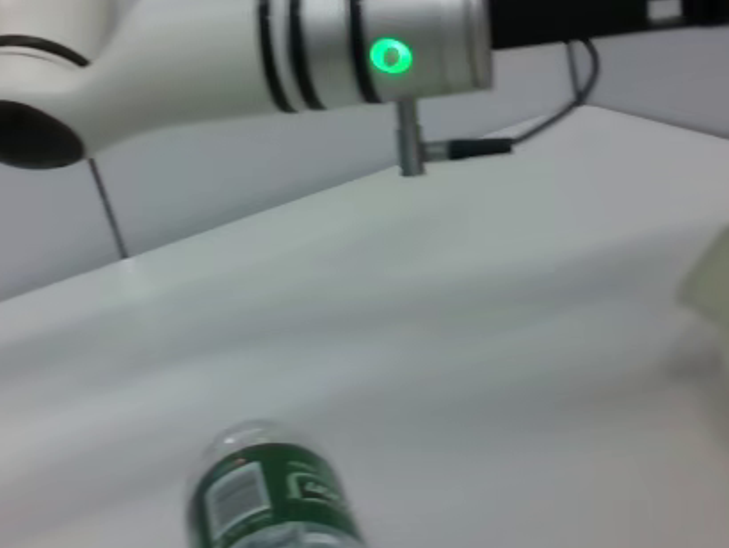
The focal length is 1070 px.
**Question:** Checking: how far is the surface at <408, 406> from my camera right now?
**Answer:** 51.7 cm

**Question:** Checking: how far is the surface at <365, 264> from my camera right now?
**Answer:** 70.5 cm

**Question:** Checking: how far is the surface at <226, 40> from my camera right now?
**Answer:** 39.9 cm

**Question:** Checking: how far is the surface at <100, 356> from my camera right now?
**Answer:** 67.1 cm

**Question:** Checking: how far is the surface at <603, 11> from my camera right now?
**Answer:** 37.7 cm

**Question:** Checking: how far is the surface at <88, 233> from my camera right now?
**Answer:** 83.9 cm

